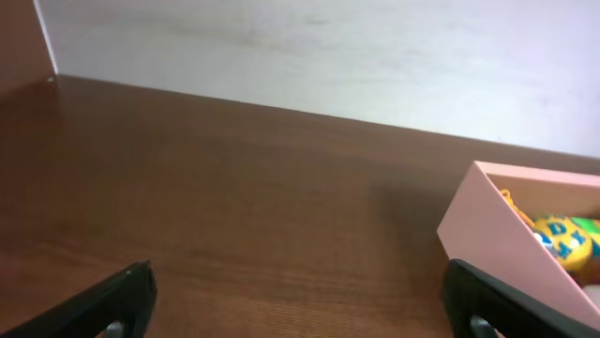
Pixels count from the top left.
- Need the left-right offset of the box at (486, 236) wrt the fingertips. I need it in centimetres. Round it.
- My estimate is 17 cm to the right.
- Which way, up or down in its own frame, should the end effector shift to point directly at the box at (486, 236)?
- It's down in the gripper's frame.
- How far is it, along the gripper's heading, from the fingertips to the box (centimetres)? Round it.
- Around 16 cm to go.
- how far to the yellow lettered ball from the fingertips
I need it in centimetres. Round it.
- The yellow lettered ball is 33 cm away.
